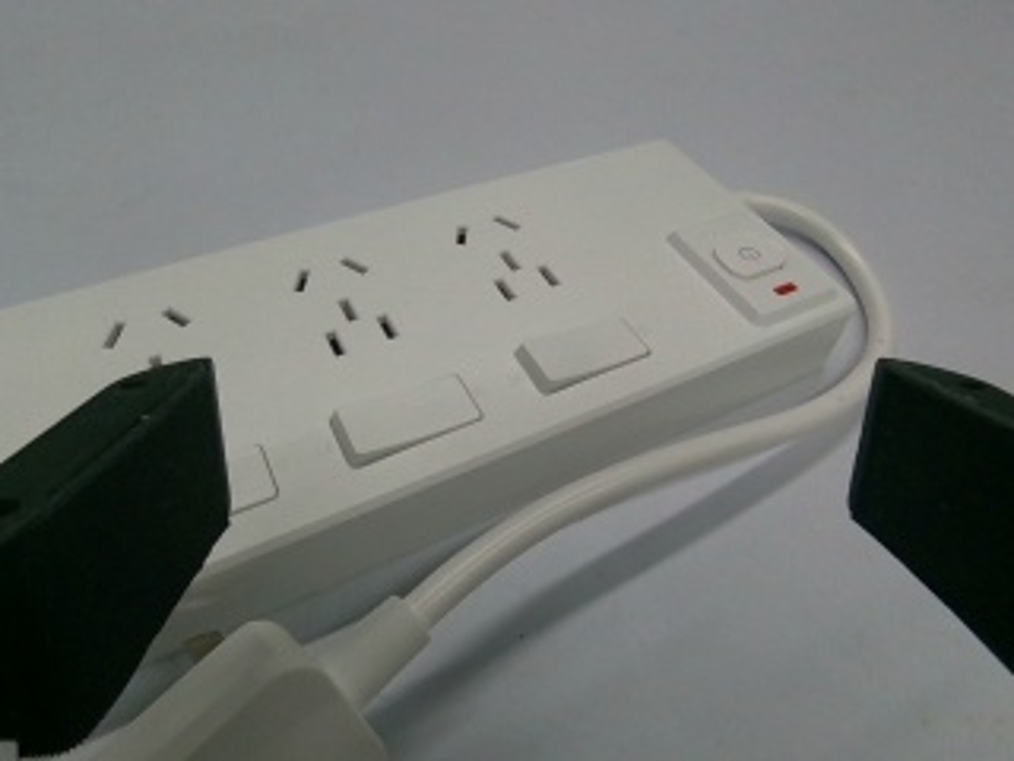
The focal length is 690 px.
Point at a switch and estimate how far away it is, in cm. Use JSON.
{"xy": [385, 423], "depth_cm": 14.2}
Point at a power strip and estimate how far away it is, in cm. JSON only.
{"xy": [476, 340], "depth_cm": 15.9}
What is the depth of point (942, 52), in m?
0.329
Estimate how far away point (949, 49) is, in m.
0.333
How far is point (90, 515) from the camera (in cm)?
6.8
